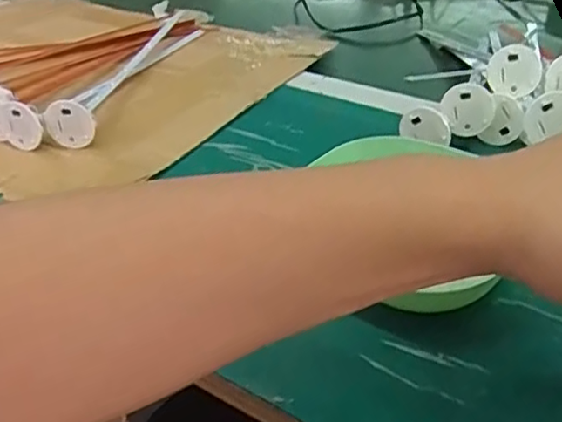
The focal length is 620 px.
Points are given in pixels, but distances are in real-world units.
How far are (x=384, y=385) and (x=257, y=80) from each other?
0.383 meters

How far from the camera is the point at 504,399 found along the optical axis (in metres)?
0.286

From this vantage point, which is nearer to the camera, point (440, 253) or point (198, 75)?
point (440, 253)

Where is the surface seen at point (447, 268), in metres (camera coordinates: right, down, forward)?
(0.058, 0.020, 0.217)

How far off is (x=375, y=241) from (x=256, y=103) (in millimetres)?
382

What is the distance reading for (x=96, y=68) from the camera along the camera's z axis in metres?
0.644

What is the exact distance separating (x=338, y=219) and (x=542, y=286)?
3.02 inches

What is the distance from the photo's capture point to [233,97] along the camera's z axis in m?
0.571

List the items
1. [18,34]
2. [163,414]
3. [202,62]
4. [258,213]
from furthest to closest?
1. [18,34]
2. [202,62]
3. [163,414]
4. [258,213]

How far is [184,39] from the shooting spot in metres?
0.712

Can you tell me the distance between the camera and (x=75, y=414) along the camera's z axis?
0.203 metres

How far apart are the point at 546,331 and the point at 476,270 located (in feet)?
0.417

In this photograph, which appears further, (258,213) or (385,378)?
(385,378)

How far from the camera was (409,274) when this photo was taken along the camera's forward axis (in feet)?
0.706

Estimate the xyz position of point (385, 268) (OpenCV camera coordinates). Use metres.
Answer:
(0.035, 0.020, 0.210)

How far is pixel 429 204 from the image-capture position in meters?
0.202

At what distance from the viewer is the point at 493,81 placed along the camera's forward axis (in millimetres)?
477

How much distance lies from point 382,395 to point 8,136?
370 millimetres

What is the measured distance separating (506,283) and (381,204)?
0.574 feet

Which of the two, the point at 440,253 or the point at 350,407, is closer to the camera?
the point at 440,253

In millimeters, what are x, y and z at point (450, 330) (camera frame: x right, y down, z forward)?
(87, 61, 321)

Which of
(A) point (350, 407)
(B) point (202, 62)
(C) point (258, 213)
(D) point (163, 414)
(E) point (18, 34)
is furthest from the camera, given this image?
(E) point (18, 34)

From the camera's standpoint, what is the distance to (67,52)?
64.5cm
